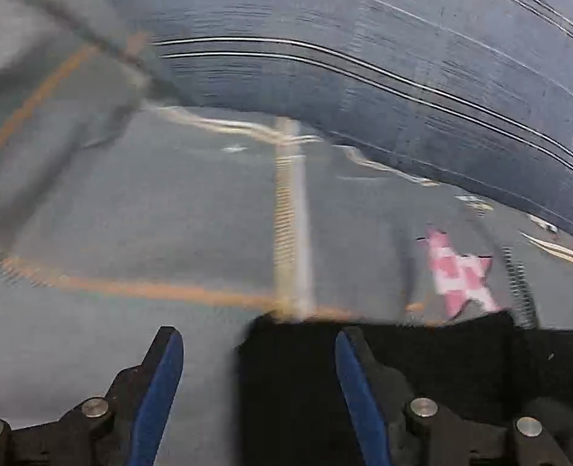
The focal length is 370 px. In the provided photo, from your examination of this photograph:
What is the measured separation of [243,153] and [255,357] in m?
0.20

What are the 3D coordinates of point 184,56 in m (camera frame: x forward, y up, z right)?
(0.359, 0.191, -0.108)

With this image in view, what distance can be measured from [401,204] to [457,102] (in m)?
0.16

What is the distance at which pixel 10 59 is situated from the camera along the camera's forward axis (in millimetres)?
174

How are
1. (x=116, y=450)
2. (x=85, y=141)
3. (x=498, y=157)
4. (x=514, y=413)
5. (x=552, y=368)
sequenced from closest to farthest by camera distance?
(x=116, y=450)
(x=514, y=413)
(x=552, y=368)
(x=85, y=141)
(x=498, y=157)

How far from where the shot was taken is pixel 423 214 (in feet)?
1.08

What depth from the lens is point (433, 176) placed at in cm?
43.2

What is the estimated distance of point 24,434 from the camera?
61 mm

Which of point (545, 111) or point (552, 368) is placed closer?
point (552, 368)

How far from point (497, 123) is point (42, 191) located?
1.513 ft

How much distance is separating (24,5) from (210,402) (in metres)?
0.32

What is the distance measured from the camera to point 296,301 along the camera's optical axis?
22.2 cm

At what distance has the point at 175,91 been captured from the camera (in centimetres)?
36.4

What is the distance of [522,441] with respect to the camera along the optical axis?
0.06 m

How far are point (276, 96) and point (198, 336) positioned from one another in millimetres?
287

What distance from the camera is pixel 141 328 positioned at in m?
0.18

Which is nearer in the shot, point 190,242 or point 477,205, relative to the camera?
point 190,242

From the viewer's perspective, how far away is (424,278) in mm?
268

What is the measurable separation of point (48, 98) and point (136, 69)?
10.0cm

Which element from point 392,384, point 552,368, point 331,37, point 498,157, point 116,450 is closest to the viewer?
point 116,450

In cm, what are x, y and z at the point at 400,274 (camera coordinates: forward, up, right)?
(26.4, -3.0, 8.5)

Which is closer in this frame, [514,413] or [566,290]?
[514,413]

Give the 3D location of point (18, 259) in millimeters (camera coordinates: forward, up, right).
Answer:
(182, -15, -161)
